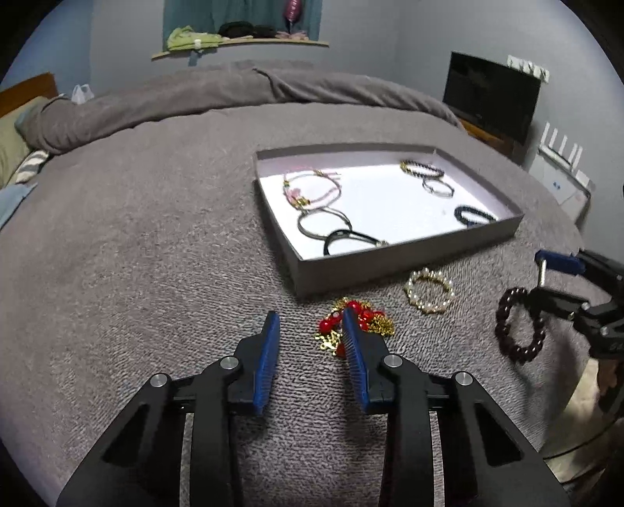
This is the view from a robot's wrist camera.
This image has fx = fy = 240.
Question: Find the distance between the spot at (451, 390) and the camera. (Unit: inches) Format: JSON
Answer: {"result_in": 2.5}

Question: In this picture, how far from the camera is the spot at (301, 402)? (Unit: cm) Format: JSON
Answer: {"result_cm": 10.9}

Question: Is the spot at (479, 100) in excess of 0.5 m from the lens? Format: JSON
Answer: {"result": true}

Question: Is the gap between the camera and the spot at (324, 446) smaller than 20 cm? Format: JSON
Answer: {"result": true}

